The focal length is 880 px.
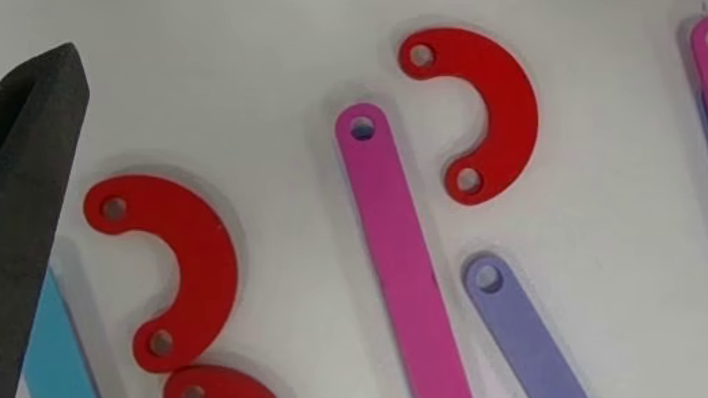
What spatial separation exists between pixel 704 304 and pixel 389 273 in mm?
122

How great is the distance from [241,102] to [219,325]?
0.082 meters

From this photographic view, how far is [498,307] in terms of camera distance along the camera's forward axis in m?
0.326

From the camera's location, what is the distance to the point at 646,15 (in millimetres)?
342

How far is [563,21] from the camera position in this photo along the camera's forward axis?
1.113 feet

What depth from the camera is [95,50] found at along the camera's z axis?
326 mm

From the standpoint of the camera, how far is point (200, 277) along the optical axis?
0.317 m

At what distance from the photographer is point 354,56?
1.091ft

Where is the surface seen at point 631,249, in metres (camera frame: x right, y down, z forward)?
(0.106, 0.019, 0.336)

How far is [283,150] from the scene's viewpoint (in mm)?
329

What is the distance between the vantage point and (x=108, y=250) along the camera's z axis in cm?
32.2

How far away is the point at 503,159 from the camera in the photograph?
329 millimetres

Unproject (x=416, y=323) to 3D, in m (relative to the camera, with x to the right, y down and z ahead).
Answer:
(0.023, 0.044, 0.322)

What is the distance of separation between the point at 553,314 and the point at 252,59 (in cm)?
14.8

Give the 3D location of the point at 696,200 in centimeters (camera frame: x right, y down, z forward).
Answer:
(13.3, 0.0, 33.9)

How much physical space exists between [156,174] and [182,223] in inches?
0.87

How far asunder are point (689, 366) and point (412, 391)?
0.106 meters

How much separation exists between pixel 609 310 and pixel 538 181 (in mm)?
55
